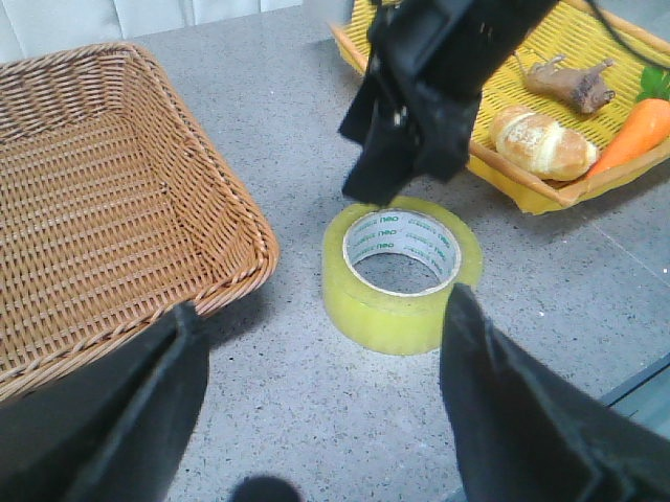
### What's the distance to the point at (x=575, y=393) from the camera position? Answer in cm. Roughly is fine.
Roughly 8 cm

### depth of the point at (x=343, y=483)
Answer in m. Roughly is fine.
Roughly 0.29 m

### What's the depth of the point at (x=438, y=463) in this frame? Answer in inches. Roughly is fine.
Roughly 12 in

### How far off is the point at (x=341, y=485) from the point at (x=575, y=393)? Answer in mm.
Roughly 248 mm

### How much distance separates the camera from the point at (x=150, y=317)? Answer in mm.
Roughly 289 mm

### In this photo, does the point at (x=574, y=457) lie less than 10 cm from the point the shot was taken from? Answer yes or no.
Yes

